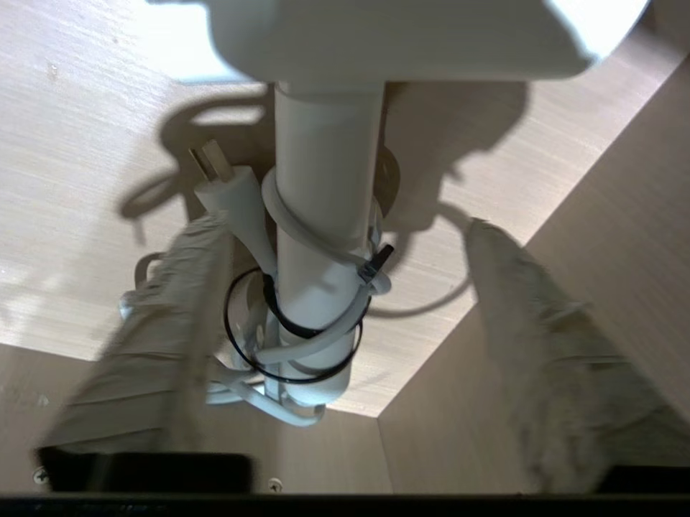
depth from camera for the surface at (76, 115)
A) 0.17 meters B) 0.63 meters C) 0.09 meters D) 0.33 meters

A

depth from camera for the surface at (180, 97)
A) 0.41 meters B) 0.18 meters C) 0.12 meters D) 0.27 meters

B

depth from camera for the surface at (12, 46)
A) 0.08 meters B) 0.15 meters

B

